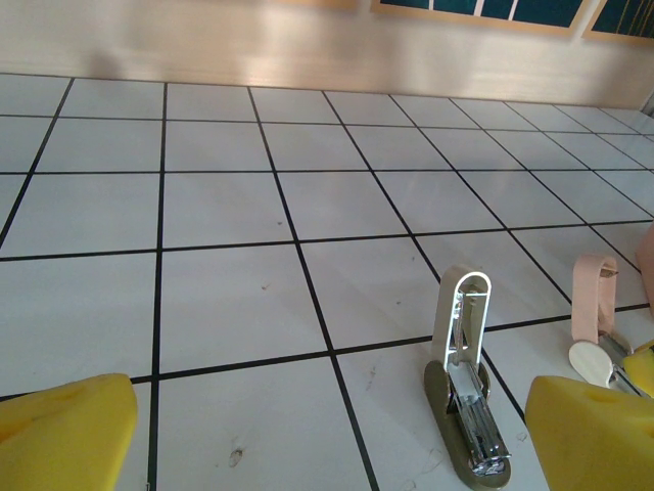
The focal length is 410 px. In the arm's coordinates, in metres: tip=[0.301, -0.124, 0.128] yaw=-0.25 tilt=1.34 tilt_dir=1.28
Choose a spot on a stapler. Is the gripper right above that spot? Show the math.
Stapler: at (471, 418)
Where the gripper would land: below the image
Error right in the image: about 0.093 m
Error up in the image: about 0.054 m
Image right, in the arm's axes = (cos(yaw), sin(yaw)) = (cos(-0.25), sin(-0.25)) = (0.969, -0.247)
Image up, in the arm's axes = (-sin(yaw), cos(yaw)) = (0.247, 0.969)
Move = error right * image right + error up * image up = 0.093 * (0.969, -0.247) + 0.054 * (0.247, 0.969) = (0.103, 0.029) m
Target = tip + move = (0.301, -0.124) + (0.103, 0.029) = (0.404, -0.095) m
Distance to move = sqrt(0.103^2 + 0.029^2) = 0.107 m
Lined up (within 0.02 m)? 0.107 >= 0.02, so no
